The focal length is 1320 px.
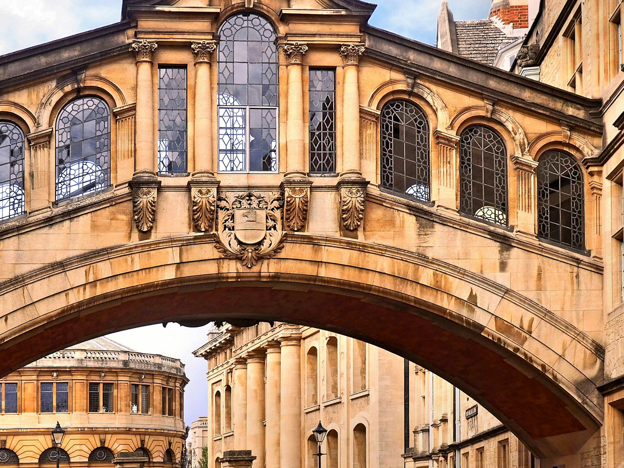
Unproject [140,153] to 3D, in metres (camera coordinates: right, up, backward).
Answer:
(-2.49, 1.17, -19.13)

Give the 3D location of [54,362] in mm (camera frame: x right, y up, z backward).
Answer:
(-15347, -7624, -77500)

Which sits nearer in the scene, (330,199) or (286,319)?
(330,199)

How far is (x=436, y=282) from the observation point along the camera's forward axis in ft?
63.3

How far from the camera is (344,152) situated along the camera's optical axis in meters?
19.5

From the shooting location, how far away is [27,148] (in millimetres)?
19094

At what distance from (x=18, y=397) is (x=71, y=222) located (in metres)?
59.9

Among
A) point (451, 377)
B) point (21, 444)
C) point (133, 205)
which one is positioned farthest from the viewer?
point (21, 444)

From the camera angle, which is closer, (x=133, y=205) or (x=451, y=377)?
(x=133, y=205)

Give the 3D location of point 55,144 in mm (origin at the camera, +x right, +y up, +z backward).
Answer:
(-3749, 1312, -19245)

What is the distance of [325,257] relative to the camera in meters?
19.2

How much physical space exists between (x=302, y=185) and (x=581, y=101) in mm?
4461

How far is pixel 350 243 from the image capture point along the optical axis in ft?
63.0

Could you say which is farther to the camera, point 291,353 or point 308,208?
point 291,353

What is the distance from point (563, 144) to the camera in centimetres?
2024

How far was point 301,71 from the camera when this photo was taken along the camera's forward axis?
64.6 ft

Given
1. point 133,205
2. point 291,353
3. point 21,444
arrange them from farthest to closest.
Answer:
point 21,444, point 291,353, point 133,205

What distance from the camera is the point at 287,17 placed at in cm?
1961

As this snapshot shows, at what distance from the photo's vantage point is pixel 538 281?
19.6m

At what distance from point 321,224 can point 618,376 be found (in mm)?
4704

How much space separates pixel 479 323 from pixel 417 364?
5370 millimetres

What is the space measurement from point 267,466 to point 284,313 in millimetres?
44856

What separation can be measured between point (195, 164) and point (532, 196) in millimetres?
5075
